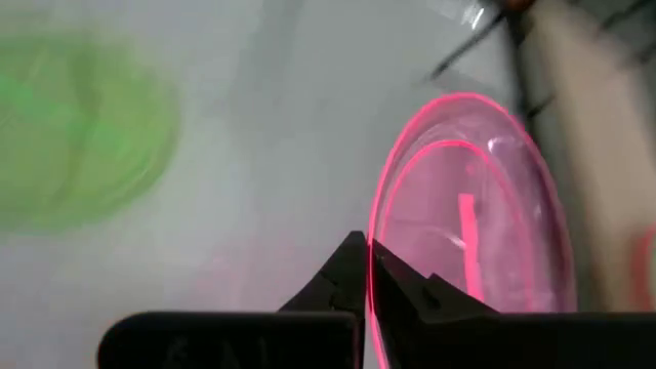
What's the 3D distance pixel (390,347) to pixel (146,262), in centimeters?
20.8cm
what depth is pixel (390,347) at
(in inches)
3.1in
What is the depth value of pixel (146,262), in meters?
0.229m
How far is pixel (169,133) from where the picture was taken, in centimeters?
26.2cm
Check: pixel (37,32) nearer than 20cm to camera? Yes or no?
no
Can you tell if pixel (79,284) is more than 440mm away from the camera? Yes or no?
no
